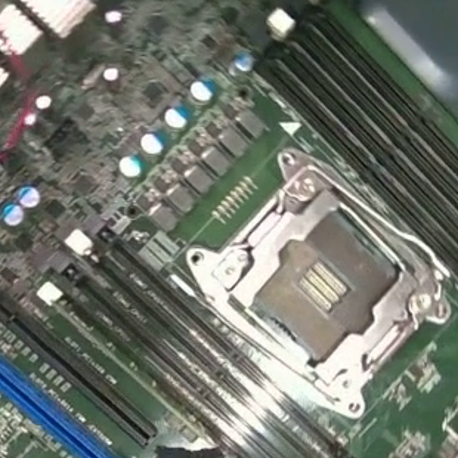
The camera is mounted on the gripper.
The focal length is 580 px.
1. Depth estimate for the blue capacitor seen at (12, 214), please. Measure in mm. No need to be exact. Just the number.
226
